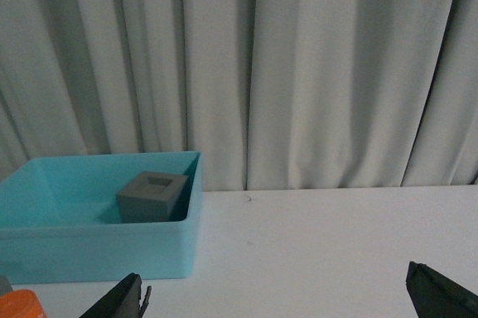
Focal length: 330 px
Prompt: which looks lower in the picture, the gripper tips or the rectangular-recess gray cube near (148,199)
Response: The gripper tips are lower in the picture.

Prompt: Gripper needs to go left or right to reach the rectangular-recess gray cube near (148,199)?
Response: Looks like left.

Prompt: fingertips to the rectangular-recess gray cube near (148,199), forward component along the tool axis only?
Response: About 0.357 m.

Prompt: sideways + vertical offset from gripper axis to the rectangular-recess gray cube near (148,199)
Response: Shift 0.140 m to the left and 0.178 m down.

